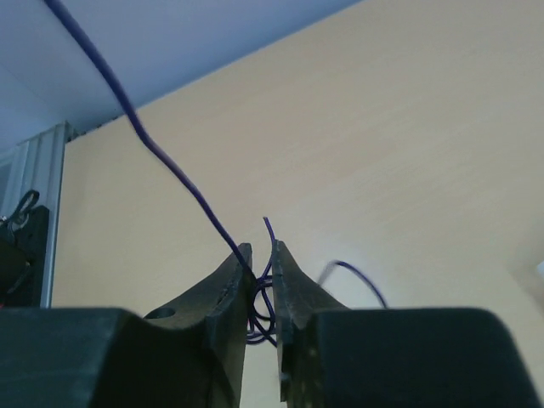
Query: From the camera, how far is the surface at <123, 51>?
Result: 0.516 metres.
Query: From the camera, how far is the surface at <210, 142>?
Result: 0.426 metres.
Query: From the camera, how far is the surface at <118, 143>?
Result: 0.485 metres.
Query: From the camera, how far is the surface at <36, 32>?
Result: 0.467 metres.
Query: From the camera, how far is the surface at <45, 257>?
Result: 0.384 metres.
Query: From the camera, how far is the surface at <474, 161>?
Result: 0.304 metres.
